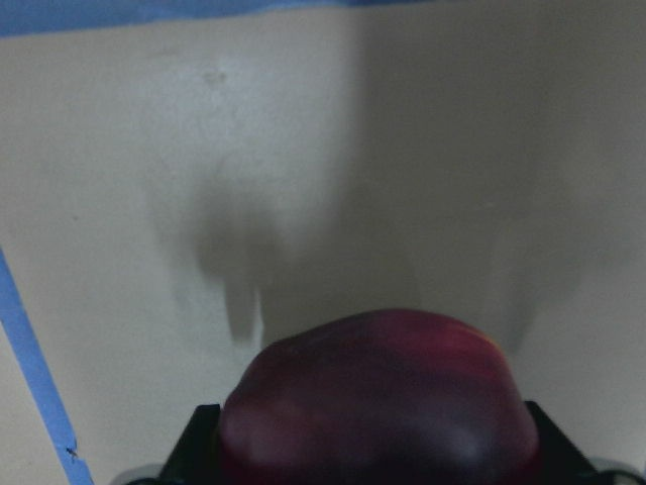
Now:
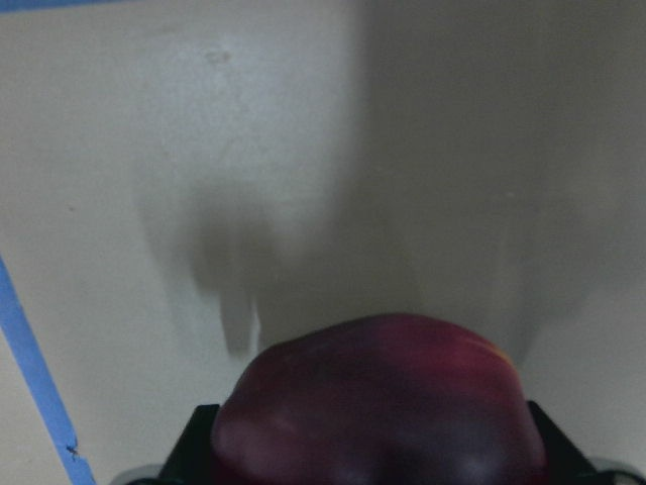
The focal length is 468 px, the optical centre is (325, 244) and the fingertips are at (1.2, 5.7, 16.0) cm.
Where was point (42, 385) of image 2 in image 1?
[43, 387]
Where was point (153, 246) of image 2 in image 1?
[154, 253]
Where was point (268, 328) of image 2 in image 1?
[271, 327]
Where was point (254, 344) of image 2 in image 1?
[258, 342]
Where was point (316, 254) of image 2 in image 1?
[309, 259]
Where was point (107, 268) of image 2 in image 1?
[109, 274]
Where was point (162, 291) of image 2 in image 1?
[163, 295]
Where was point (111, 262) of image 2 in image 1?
[113, 268]
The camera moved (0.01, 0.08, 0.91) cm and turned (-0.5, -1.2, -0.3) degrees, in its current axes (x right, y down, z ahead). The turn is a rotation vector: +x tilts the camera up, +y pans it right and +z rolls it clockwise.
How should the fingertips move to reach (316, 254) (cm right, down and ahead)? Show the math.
Match in image 1: (309, 259)
Lens distortion: small
Without the rotation = (309, 259) rotated by (0.5, 1.2, 0.3) degrees = (319, 255)
Shift in x = 319 - 316 = 3 px, too small to triangulate
Depth by eye ≈ 14.7 cm
Right of the camera = (x - centre x) * depth / focal length = (316 - 325) * 14.7 / 468 = -0.3 cm
Down from the camera = (y - centre y) * depth / focal length = (254 - 244) * 14.7 / 468 = 0.3 cm
From the fingertips = (right, down, depth) - fingertips = (-0.3, 0.3, 14.7) - (1.2, 5.7, 16.0) = (-1.5, -5.4, -1.3) cm
Is that point where the fingertips would close? no
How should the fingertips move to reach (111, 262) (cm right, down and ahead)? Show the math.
Match in image 1: (113, 268)
Lens distortion: small, but the parallax is too slight for a reliable depth
Depth by eye ≈ 14.6 cm
Right of the camera = (x - centre x) * depth / focal length = (111 - 325) * 14.6 / 468 = -6.7 cm
Down from the camera = (y - centre y) * depth / focal length = (262 - 244) * 14.6 / 468 = 0.6 cm
From the fingertips = (right, down, depth) - fingertips = (-6.7, 0.6, 14.6) - (1.2, 5.7, 16.0) = (-7.9, -5.1, -1.4) cm
Is that point where the fingertips would close? no
